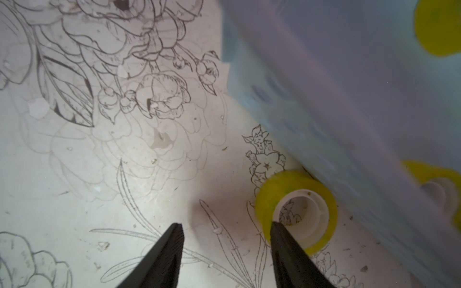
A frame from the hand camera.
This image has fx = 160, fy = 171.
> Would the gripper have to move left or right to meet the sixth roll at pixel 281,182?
right
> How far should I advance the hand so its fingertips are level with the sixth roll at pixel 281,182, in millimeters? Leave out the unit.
22
